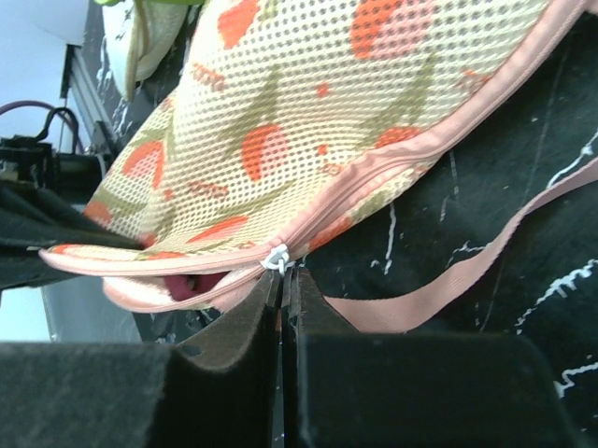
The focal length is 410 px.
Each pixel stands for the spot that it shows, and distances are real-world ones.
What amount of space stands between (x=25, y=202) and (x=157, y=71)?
0.240 metres

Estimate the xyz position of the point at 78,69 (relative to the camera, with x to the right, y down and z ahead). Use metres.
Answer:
(-0.353, -0.248, 0.655)

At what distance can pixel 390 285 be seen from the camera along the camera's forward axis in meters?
0.189

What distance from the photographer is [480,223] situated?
0.157 metres

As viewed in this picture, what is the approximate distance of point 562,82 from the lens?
5.31 inches

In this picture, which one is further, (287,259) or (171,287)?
(171,287)

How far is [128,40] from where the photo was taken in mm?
350

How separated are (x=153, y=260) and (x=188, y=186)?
0.041 m

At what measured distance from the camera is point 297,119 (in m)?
0.161

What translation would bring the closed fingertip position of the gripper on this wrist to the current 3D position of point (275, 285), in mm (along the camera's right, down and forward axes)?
(-2, -1, -29)

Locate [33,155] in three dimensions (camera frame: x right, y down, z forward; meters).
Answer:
(-0.274, -0.071, 0.420)

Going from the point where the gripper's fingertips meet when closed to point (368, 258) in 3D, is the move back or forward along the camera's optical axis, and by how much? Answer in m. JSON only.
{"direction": "forward", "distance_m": 0.050}

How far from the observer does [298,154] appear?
17.1 centimetres

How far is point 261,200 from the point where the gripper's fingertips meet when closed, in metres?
0.043

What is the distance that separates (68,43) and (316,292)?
0.741 m

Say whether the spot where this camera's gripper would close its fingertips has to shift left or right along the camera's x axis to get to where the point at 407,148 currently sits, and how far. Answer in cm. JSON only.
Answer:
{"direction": "right", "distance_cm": 4.6}

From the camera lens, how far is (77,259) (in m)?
0.182

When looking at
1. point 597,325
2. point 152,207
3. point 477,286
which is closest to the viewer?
point 597,325

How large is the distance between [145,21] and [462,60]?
0.950ft

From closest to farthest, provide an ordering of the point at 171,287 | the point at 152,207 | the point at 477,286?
1. the point at 477,286
2. the point at 171,287
3. the point at 152,207

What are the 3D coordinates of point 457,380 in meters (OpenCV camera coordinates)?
(0.013, 0.012, 0.032)

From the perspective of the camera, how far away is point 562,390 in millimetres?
134

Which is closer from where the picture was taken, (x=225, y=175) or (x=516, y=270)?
(x=516, y=270)

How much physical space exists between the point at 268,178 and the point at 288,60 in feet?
0.170

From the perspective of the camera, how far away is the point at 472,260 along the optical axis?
15.8cm

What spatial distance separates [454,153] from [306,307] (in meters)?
0.103

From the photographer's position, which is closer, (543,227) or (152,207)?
(543,227)
